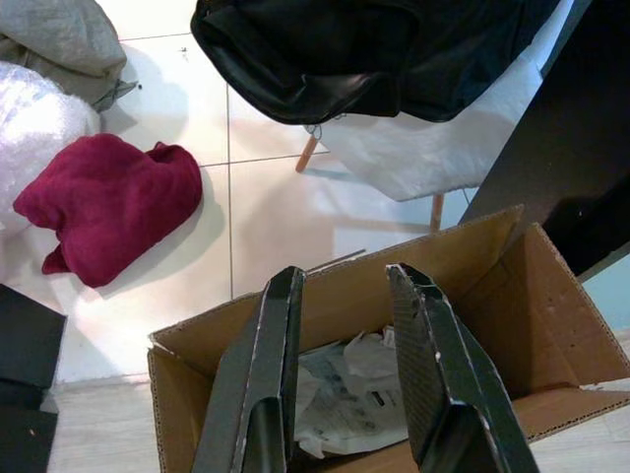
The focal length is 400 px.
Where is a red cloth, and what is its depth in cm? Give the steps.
Location: (110, 197)
Edge pixels: (64, 148), (146, 249)
Size in pixels = √((146 − 64)² + (249 − 148)²) = 130 px
True size ≈ 25.5 cm
Depth = focal length × true size ÷ size in pixels = 400 × 25.5 ÷ 130 = 78.5 cm
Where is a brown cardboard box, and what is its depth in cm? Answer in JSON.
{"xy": [519, 300], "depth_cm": 50.6}
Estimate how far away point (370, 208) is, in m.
0.965
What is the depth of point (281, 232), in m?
0.941
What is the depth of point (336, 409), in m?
0.575
